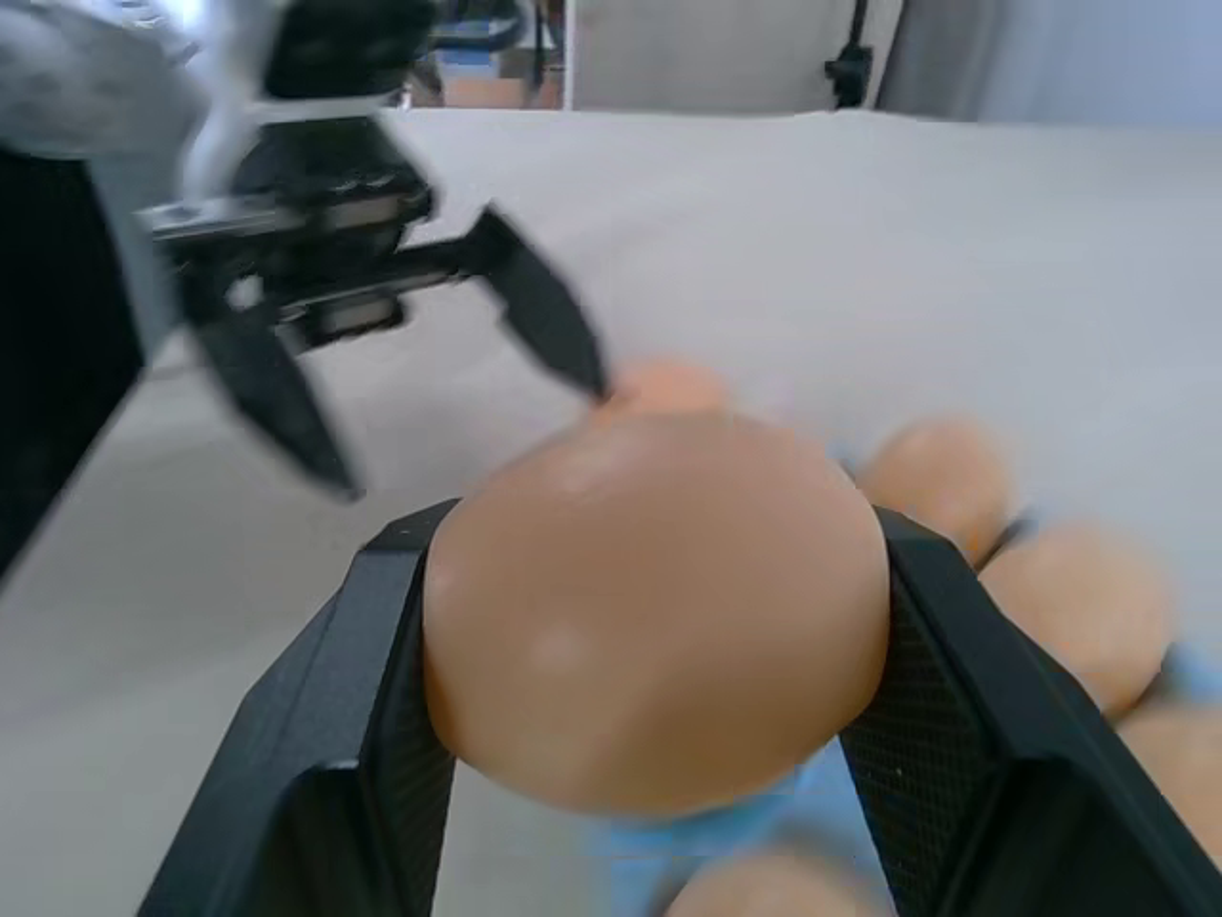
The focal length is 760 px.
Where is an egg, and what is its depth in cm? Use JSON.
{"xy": [659, 602], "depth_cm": 6.5}
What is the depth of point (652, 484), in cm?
7.2
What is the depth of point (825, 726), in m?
0.068
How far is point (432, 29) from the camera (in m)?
0.198
